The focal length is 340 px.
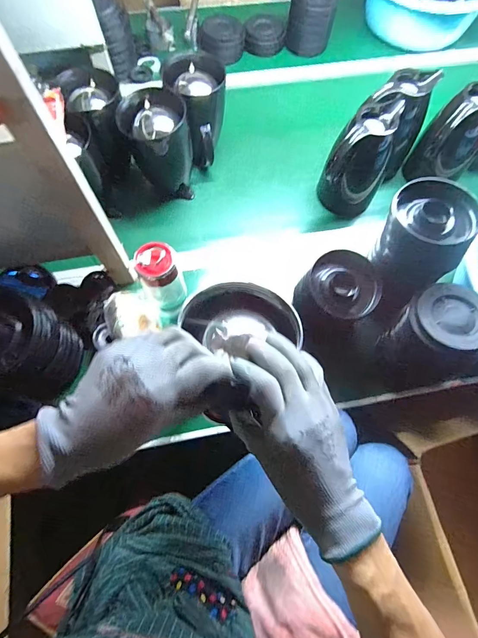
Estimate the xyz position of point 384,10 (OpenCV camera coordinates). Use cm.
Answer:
(42.4, -89.8, 97.8)

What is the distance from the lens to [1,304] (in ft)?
1.60

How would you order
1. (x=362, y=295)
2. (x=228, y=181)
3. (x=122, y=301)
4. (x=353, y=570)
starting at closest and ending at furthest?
(x=353, y=570), (x=362, y=295), (x=122, y=301), (x=228, y=181)

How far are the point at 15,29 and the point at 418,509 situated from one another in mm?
1189

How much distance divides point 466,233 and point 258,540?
0.55 meters

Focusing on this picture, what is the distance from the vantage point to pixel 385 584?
0.882 ft

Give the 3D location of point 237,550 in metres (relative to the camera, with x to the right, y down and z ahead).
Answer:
(-0.003, 0.338, 0.492)

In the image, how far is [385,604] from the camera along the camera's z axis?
26.4 cm

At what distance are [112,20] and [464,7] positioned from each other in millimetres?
926

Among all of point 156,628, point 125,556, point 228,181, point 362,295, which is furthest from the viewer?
point 228,181

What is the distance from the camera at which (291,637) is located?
42.1cm

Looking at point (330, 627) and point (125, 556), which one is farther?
point (125, 556)

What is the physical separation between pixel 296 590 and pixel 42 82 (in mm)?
1095

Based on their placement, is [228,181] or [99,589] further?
[228,181]

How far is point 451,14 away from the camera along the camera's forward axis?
3.023 ft

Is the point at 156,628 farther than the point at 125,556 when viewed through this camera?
No

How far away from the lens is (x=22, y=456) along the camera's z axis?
0.838 ft

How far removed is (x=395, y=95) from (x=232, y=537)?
0.82m

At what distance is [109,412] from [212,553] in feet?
1.10

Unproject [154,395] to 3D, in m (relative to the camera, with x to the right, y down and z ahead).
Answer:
(-0.061, 0.055, 0.244)

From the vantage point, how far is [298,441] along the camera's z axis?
10.59 inches

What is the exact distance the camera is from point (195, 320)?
40.2cm

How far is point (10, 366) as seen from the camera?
1.599 feet
